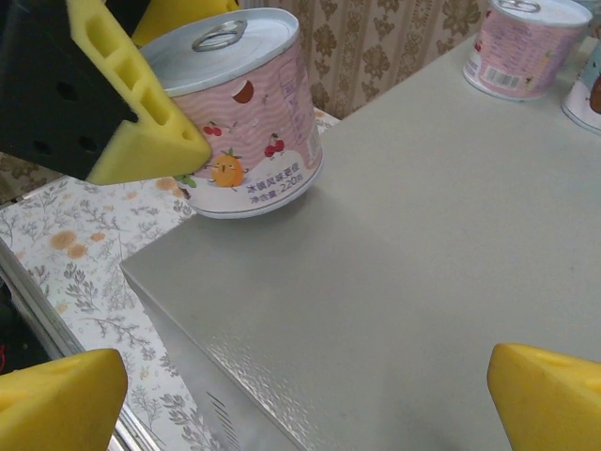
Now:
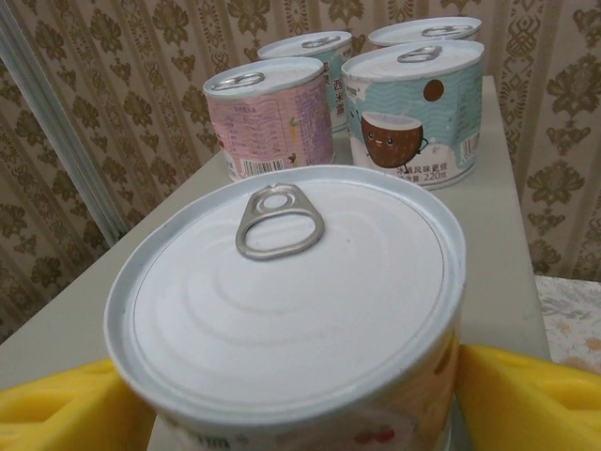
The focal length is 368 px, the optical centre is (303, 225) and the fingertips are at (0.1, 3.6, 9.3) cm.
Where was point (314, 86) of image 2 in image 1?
[578, 32]
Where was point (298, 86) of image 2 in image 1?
[570, 29]
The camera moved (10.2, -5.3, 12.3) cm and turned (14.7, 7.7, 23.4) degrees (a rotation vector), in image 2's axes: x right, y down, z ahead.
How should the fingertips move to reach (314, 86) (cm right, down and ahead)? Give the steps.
Match in image 1: (578, 32)
Lens distortion: small
With the camera's turn undone = (578, 32) rotated by (-14.7, -7.7, -23.4) degrees = (421, 81)
Shift in x = 421 - 314 = 107 px
Pixels from centre = 421 - 303 = 118 px
Depth = (focal length × move right - pixels from centre × move ahead) / shift = (368 × 10.2 - 118 × 12.3) / 107 = (3753.6 - 1451.4) / 107 = 2302.2 / 107 = 21.5 cm
Right of the camera = (x - centre x) × depth / focal length = (314 - 303) × 21.5 / 368 = 0.6 cm
Down from the camera = (y - centre y) × depth / focal length = (86 - 225) × 21.5 / 368 = -8.1 cm
Offset = (right, down, depth) - fingertips = (0.6, -8.1, 21.5) - (0.1, 3.6, 9.3) = (0.5, -11.7, 12.2) cm
Is that point where the fingertips would close? no
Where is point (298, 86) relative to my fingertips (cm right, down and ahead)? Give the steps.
Match in image 1: (570, 29)
Lens distortion: small
With the camera's turn undone = (570, 29) rotated by (-14.7, -7.7, -23.4) degrees = (414, 81)
Shift in x = 414 - 298 = 116 px
Pixels from centre = 414 - 303 = 111 px
Depth = (focal length × move right - pixels from centre × move ahead) / shift = (368 × 10.2 - 111 × 12.3) / 116 = (3753.6 - 1365.3) / 116 = 2388.3 / 116 = 20.6 cm
Right of the camera = (x - centre x) × depth / focal length = (298 - 303) × 20.6 / 368 = -0.3 cm
Down from the camera = (y - centre y) × depth / focal length = (86 - 225) × 20.6 / 368 = -7.8 cm
Offset = (right, down, depth) - fingertips = (-0.3, -7.8, 20.6) - (0.1, 3.6, 9.3) = (-0.4, -11.4, 11.3) cm
Is that point where the fingertips would close? no
